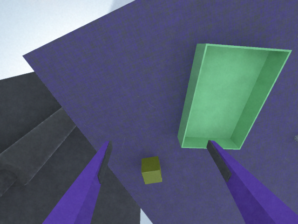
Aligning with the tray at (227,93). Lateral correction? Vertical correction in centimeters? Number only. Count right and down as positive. 13.3, -1.1
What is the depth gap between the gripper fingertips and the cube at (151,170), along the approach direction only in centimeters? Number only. 7.5
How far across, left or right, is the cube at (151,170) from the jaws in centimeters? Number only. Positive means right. -0.5
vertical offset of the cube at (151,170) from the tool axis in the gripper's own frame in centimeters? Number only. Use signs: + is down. 14.6
